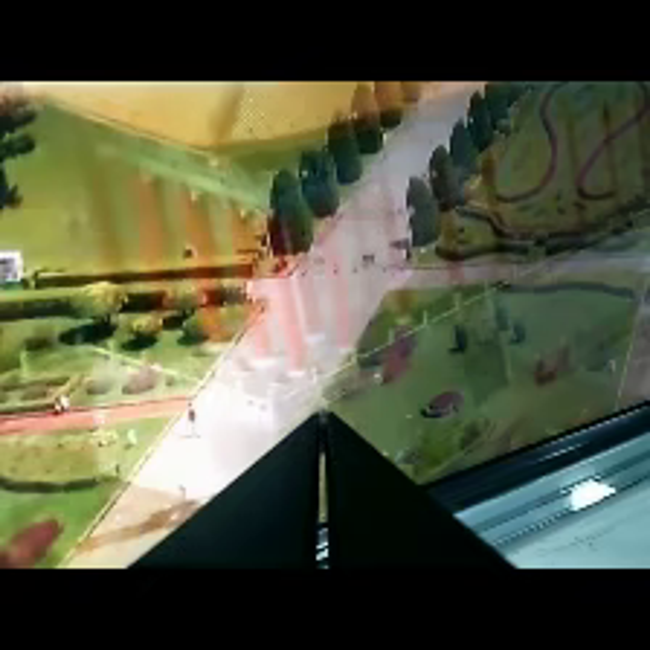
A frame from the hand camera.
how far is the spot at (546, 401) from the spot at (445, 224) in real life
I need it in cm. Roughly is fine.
roughly 17 centimetres
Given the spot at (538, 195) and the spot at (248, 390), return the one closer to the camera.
The spot at (248, 390) is in front.
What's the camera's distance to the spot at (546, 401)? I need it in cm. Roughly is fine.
I'd estimate 54 centimetres.
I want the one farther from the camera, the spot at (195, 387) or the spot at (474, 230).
Probably the spot at (474, 230).
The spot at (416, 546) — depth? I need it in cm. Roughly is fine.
Roughly 12 centimetres.
